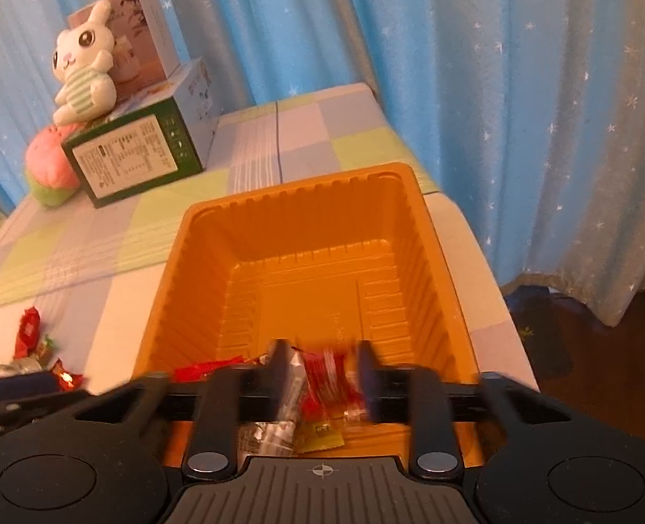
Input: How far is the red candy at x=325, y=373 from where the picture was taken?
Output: The camera is 5.5 inches from the red candy at x=325, y=373.
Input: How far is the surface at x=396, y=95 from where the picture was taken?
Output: The camera is 30.1 inches from the surface at x=396, y=95.
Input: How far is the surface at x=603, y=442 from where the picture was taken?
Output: The camera is 2.0 inches from the surface at x=603, y=442.
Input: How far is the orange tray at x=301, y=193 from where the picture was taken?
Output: The camera is 14.0 inches from the orange tray at x=301, y=193.
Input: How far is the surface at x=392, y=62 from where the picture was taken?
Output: The camera is 27.9 inches from the surface at x=392, y=62.
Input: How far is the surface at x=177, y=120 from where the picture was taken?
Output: The camera is 19.5 inches from the surface at x=177, y=120.
